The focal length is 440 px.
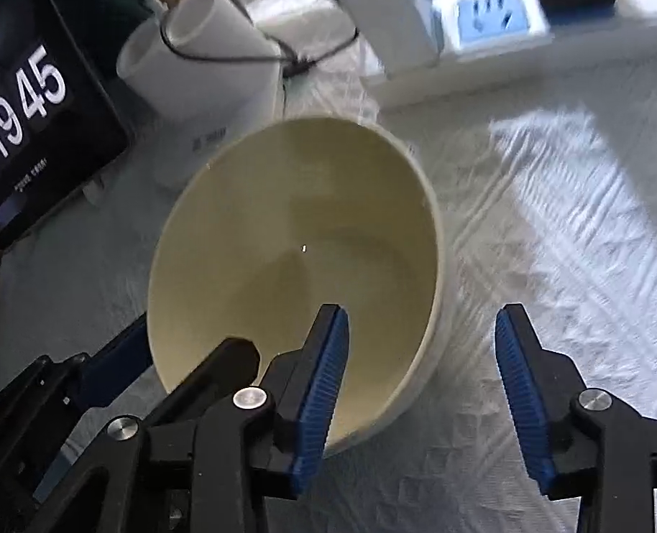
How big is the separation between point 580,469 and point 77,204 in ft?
1.29

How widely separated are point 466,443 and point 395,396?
6.9 centimetres

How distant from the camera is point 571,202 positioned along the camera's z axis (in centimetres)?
15.8

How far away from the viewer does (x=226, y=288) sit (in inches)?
7.48

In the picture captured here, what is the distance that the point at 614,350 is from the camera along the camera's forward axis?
0.448 feet

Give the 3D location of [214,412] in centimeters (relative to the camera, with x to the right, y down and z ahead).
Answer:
(-2.4, 3.0, 8.4)

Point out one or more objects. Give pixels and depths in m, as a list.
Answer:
- bowl (298, 217): 0.190 m

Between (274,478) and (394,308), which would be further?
(394,308)

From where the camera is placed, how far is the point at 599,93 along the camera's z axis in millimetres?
159

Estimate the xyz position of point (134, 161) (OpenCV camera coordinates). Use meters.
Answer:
(-0.154, -0.074, 0.314)

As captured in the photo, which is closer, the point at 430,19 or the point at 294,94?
the point at 430,19

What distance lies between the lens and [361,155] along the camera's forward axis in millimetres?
153

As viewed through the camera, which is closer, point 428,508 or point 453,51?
point 428,508

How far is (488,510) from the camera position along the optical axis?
5.69 inches

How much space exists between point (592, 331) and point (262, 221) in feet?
0.46

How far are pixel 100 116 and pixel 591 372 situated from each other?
33.6 cm

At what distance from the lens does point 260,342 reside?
7.59 inches

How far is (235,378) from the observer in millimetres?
145
